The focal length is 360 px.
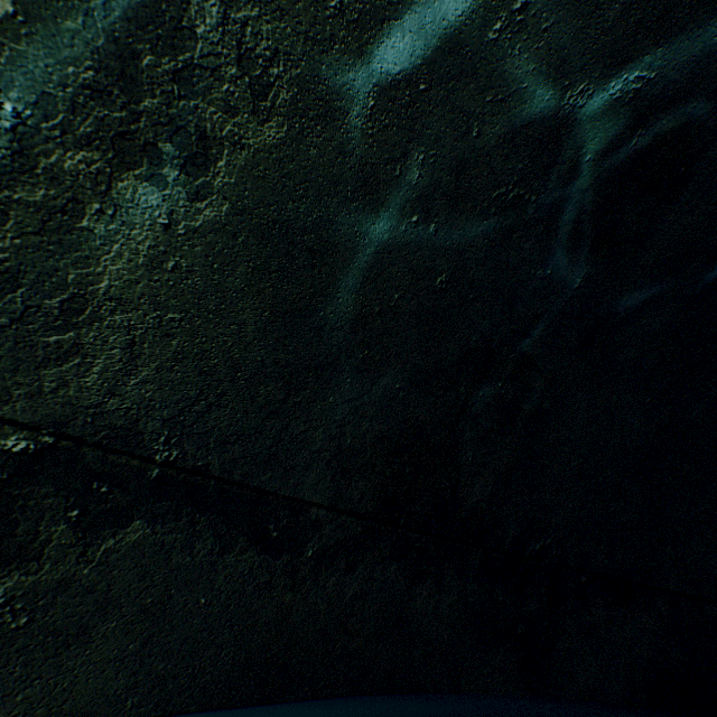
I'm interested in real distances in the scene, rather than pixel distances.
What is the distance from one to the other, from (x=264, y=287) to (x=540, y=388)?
4.63ft

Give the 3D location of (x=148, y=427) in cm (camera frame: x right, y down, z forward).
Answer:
(-55, 18, 94)

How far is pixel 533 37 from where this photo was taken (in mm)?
1025

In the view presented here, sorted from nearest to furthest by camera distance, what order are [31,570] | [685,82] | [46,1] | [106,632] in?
1. [46,1]
2. [31,570]
3. [106,632]
4. [685,82]

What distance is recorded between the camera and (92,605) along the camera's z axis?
864 millimetres

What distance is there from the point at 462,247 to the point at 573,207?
1.57 ft

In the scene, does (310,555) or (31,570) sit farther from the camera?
(310,555)

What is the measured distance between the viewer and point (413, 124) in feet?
3.50

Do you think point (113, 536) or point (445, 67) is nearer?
point (113, 536)

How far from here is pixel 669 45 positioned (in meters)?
1.09

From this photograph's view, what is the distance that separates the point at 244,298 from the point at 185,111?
1.48ft

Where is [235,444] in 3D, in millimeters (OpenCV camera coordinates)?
(-379, 265, 1107)

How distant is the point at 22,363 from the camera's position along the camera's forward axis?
77 centimetres

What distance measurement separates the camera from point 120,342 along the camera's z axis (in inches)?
34.5

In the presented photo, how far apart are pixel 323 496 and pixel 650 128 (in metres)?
1.73

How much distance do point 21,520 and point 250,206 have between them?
35.5 inches

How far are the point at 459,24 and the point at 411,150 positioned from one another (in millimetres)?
313

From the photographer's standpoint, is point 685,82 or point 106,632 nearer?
point 106,632

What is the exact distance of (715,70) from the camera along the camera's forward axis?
3.76ft

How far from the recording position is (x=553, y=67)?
1082 millimetres

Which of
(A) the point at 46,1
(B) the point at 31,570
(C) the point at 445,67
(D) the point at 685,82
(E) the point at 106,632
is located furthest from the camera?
(D) the point at 685,82

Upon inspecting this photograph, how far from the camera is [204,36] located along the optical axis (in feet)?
2.58

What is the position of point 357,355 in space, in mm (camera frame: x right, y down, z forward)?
(-2, -10, 1295)
